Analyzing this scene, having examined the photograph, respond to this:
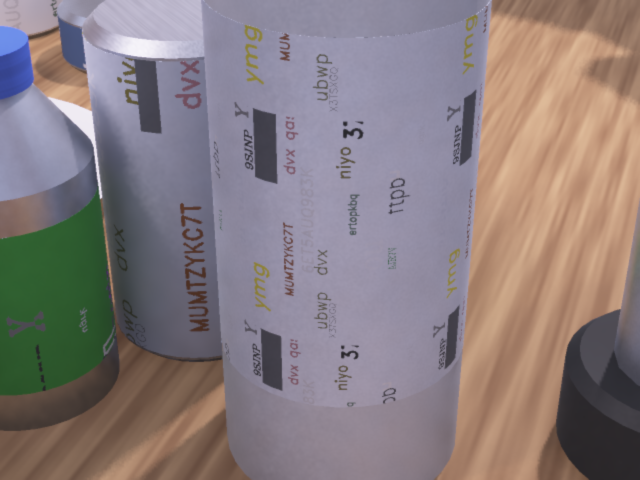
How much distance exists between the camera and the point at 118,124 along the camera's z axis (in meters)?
0.344

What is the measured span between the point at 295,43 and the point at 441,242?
2.80 inches

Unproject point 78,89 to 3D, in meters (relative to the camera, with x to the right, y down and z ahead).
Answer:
(-0.136, -0.085, 0.607)

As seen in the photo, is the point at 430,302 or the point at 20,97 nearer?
the point at 430,302

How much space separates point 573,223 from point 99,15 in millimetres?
233

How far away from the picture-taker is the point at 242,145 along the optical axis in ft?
0.905

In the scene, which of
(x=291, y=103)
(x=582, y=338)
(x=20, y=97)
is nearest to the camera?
(x=291, y=103)

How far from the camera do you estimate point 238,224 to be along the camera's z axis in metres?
0.291

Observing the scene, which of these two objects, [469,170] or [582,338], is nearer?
[469,170]

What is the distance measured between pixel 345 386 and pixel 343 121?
8.1 cm

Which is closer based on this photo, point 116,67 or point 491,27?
point 116,67

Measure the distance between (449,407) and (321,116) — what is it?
0.375 ft

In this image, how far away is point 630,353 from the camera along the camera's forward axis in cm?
32.3

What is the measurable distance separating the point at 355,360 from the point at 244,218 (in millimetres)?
50

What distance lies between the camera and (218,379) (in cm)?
38.1

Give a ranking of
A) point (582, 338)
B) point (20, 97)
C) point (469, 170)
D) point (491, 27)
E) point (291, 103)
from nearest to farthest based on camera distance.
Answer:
point (291, 103), point (469, 170), point (20, 97), point (582, 338), point (491, 27)

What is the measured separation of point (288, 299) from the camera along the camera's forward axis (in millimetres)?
291

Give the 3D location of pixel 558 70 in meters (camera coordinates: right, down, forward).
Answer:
(0.140, -0.099, 0.631)

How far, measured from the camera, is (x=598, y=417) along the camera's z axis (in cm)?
32.0

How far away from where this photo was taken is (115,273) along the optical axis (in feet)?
1.262

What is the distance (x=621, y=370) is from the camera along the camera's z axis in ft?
1.078

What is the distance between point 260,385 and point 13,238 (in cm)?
8.6

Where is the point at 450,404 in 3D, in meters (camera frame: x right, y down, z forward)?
(0.040, 0.051, 0.330)
